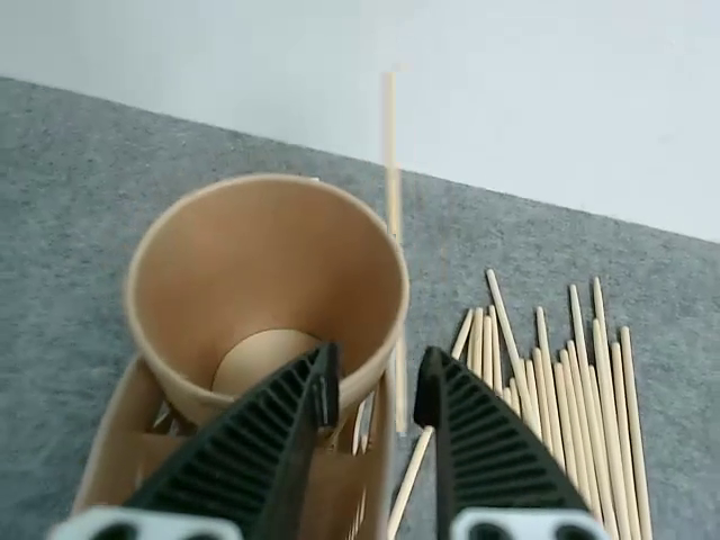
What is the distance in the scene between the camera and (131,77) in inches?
18.48

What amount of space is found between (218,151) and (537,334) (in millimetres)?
307

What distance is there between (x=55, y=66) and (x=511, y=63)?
0.421 m

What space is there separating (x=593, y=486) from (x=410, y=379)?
0.383ft

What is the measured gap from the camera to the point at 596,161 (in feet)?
1.357

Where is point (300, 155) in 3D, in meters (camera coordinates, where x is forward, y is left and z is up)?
(0.457, 0.065, 0.103)

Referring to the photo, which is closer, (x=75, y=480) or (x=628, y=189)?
(x=75, y=480)

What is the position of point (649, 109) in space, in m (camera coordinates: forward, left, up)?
(0.374, -0.203, 0.118)

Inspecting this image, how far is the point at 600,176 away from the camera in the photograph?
16.62 inches

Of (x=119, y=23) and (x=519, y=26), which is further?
(x=119, y=23)

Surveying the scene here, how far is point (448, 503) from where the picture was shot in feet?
0.268

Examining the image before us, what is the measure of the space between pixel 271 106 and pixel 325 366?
1.268 feet

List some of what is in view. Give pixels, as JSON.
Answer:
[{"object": "basket", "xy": [114, 444]}, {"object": "cup", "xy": [271, 282]}]

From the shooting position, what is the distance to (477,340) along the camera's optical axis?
34.0cm

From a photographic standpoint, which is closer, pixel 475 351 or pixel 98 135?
pixel 475 351

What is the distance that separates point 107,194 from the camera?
39.9cm

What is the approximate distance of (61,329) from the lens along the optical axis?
0.316 metres

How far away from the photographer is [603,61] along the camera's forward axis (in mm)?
358
